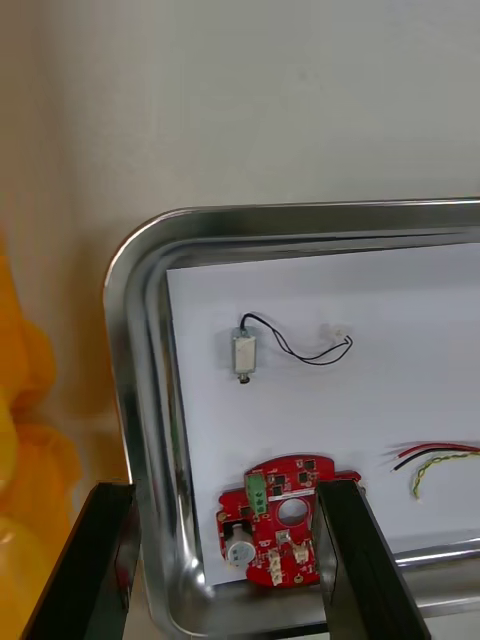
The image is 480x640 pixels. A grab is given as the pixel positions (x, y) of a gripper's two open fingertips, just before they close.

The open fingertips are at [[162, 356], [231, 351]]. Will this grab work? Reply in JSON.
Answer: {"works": false, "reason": "finger_hits_object"}

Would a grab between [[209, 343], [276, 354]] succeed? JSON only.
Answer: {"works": true}

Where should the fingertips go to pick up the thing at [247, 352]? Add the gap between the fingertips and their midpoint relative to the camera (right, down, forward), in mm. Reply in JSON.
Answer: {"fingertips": [[210, 358], [275, 355]], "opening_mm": 34, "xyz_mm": [7, 24, 203]}

